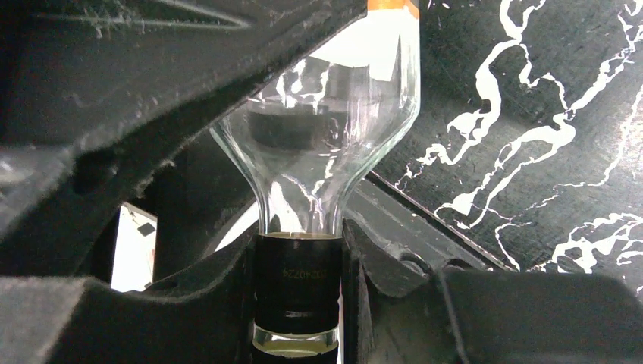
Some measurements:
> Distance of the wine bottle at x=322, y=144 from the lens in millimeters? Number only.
104
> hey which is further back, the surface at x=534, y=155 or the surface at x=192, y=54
surface at x=534, y=155
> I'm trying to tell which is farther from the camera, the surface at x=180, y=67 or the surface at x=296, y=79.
surface at x=296, y=79
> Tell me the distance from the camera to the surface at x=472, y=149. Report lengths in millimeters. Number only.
221
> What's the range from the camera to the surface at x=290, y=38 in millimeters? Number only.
76
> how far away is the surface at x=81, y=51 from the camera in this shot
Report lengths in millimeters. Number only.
60
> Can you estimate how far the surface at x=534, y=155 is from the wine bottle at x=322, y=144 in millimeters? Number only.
161
